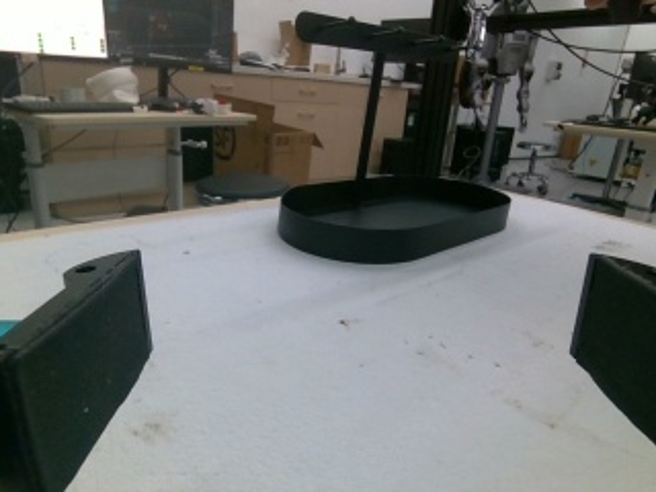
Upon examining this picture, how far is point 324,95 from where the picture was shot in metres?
3.094

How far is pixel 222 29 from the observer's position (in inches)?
77.61

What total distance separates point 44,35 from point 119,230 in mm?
1440

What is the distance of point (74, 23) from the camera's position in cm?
147.9

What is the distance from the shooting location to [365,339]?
0.259m

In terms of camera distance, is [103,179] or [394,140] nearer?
[103,179]

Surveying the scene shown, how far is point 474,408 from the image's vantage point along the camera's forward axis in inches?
8.26

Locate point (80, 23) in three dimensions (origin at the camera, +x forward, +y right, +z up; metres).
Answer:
(1.494, -0.849, 0.764)

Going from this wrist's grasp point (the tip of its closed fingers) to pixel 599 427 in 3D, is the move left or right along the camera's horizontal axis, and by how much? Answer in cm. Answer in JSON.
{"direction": "right", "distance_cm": 11.7}

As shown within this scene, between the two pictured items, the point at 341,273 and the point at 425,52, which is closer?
the point at 341,273

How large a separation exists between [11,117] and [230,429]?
2578mm

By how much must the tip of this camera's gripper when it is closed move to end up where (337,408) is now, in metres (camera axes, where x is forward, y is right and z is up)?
(0.088, -0.002, -0.066)

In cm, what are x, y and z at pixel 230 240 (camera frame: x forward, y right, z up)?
(39.5, -8.7, 0.4)

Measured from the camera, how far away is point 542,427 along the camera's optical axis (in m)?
0.201

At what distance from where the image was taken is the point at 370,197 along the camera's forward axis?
1.831ft

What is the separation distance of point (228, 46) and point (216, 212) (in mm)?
1814

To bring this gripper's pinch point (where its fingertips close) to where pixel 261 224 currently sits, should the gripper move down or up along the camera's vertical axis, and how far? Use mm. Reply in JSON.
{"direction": "up", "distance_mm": 29}

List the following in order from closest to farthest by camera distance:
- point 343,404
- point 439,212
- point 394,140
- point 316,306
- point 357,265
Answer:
point 343,404 < point 316,306 < point 357,265 < point 439,212 < point 394,140

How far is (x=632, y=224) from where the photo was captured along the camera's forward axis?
57.1cm

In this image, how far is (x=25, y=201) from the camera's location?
2270 mm

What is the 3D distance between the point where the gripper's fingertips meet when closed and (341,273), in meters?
0.233

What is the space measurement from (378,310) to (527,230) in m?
0.288

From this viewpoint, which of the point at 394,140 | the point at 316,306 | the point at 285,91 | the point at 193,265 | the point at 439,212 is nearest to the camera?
the point at 316,306

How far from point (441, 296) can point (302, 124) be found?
2862mm

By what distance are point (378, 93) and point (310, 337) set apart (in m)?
0.319

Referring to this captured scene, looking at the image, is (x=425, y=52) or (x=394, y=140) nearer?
(x=425, y=52)

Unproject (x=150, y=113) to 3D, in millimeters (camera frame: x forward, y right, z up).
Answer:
(1538, -622, 463)
